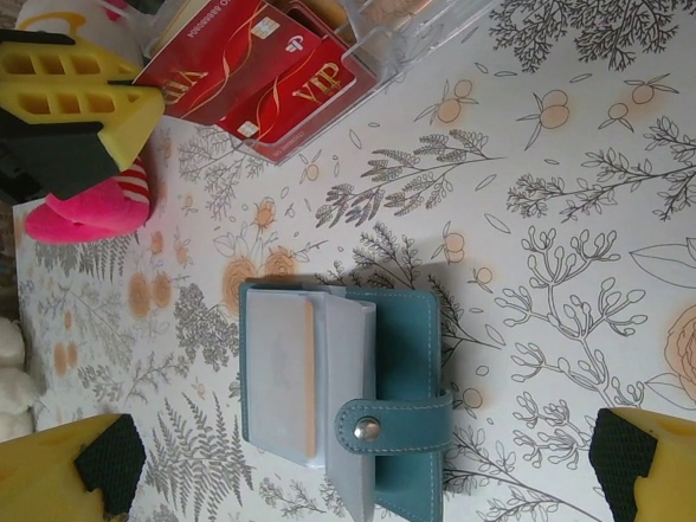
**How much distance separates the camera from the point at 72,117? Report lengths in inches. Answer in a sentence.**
Seen from the camera, the point at 72,117 lies at a depth of 7.4 in.

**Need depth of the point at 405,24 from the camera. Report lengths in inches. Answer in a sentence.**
The point at 405,24 appears at a camera distance of 8.7 in.

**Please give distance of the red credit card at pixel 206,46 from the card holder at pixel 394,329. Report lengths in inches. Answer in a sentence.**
distance from the red credit card at pixel 206,46 to the card holder at pixel 394,329 is roughly 5.8 in

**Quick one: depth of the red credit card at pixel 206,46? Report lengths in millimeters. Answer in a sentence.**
The estimated depth of the red credit card at pixel 206,46 from the camera is 198 mm.

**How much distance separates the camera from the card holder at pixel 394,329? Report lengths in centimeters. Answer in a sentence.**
The estimated depth of the card holder at pixel 394,329 from the camera is 20.3 cm.

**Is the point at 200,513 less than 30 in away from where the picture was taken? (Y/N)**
Y

